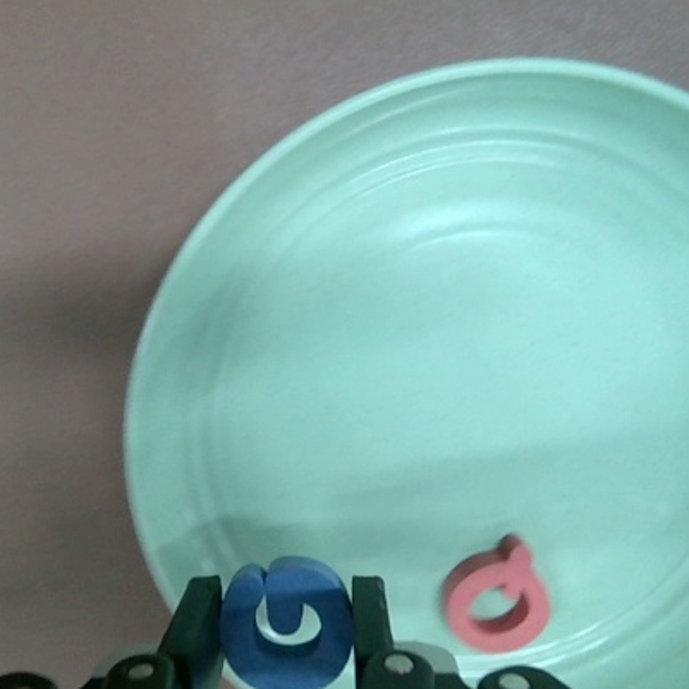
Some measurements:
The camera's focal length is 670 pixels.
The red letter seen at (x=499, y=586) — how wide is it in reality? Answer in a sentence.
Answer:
I'd put it at 3 cm.
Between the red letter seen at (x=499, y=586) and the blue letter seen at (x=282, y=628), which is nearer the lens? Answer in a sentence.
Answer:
The blue letter is closer.
